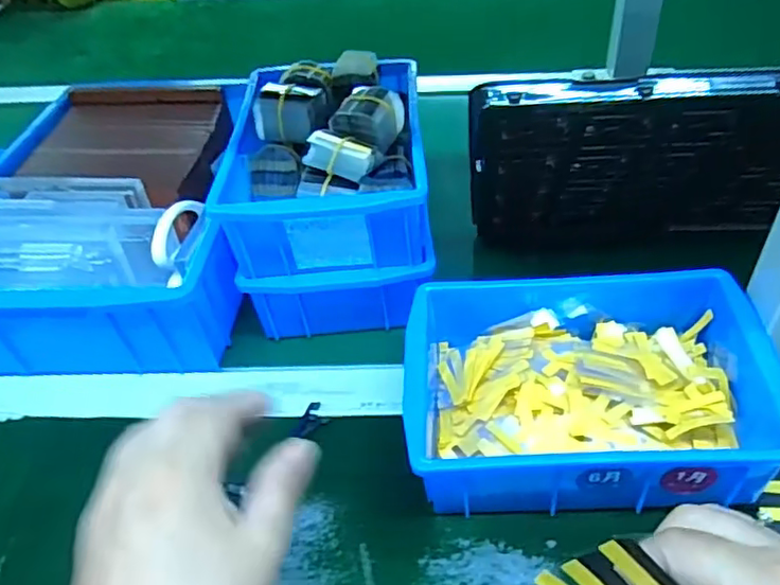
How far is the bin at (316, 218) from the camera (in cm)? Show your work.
Opposite edges: (206, 200), (427, 198)
Real size ≈ 16.1 cm
Size in pixels = √((427 - 206)² + (200 - 198)²) = 221 px
Focal length ≈ 630 px
Distance from the camera = focal length × real size / size in pixels = 630 × 16.1 / 221 = 45.9 cm
